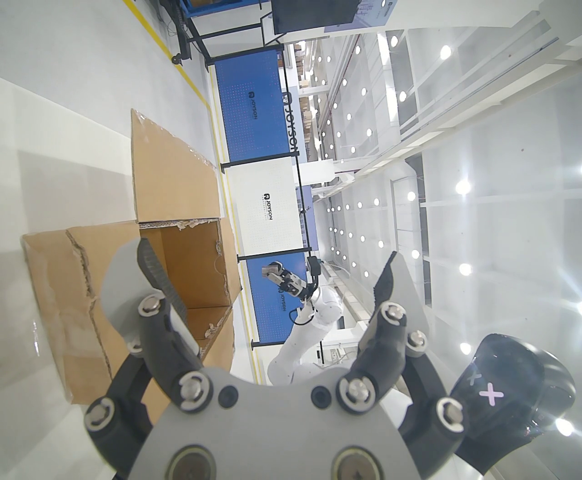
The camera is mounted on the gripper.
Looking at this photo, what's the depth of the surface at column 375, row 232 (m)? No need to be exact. 6.4
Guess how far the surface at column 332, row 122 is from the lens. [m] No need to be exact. 7.0
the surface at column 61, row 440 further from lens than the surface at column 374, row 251 No.
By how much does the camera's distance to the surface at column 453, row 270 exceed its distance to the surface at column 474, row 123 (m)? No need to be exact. 0.8
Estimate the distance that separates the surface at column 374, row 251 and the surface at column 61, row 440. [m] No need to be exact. 7.1
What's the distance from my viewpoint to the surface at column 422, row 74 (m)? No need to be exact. 4.0
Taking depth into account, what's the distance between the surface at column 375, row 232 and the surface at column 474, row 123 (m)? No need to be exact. 3.4
